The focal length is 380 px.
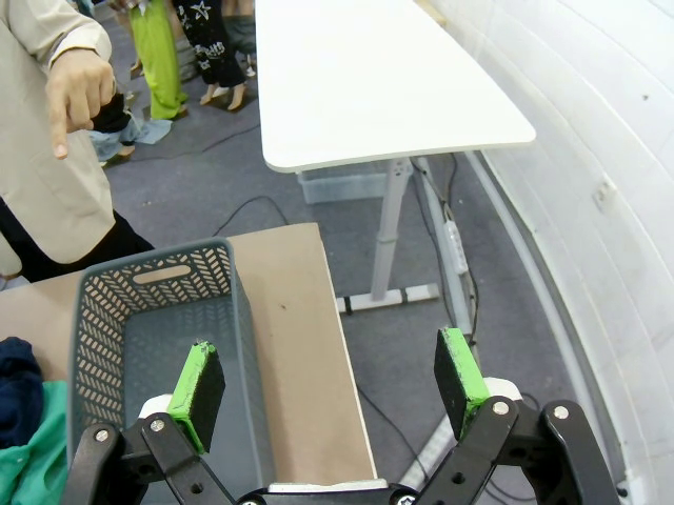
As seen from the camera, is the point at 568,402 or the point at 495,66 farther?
the point at 495,66

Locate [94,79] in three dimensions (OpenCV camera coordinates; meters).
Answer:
(-0.262, -0.196, 0.320)

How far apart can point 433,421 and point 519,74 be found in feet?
4.738

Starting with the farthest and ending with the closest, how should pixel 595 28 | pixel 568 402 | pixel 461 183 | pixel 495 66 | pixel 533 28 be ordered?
pixel 461 183
pixel 495 66
pixel 533 28
pixel 595 28
pixel 568 402

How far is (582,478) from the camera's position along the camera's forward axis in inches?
2.46

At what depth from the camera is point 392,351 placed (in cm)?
139.8

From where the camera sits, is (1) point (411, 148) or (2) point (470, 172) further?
(2) point (470, 172)

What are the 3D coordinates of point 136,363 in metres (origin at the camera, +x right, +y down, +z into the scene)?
(-0.289, 0.146, 0.486)

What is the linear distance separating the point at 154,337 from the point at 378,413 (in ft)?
3.172

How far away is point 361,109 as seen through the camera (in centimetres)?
78.2

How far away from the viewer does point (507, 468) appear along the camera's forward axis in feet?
3.731

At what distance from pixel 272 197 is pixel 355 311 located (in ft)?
2.418

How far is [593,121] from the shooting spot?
1038 millimetres

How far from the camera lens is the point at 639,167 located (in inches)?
34.54

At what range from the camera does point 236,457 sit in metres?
0.421

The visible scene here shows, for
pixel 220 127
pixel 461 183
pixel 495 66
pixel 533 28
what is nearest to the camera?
pixel 533 28

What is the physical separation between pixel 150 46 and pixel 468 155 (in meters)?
1.971

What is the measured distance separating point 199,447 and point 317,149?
669 millimetres

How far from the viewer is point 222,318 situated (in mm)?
522

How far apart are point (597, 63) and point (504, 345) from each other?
1.104 m

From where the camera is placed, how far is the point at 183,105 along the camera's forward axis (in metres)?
2.341

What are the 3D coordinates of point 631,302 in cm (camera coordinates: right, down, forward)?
(96.8, 13.5, 100.3)

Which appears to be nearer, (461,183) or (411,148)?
(411,148)
